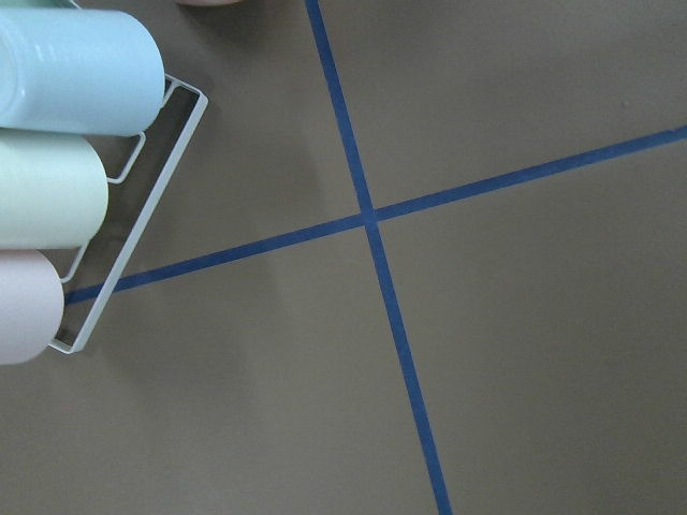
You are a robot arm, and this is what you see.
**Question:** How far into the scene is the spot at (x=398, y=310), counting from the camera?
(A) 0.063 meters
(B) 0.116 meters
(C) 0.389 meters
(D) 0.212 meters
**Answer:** (C) 0.389 meters

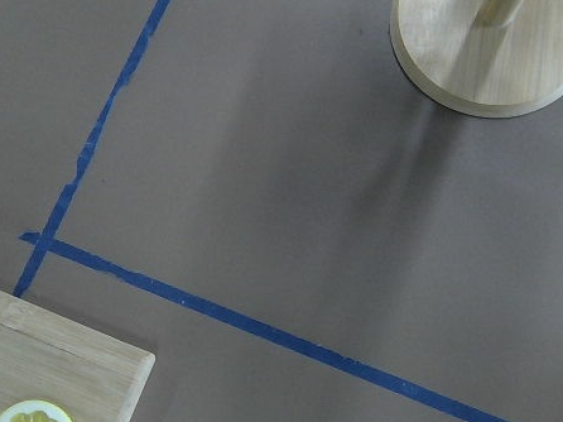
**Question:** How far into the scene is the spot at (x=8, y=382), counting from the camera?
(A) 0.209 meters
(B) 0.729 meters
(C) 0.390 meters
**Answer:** (C) 0.390 meters

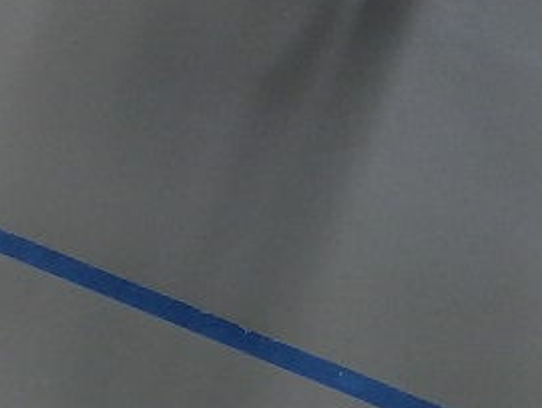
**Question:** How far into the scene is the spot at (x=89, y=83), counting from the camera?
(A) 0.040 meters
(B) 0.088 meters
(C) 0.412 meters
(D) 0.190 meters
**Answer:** (C) 0.412 meters

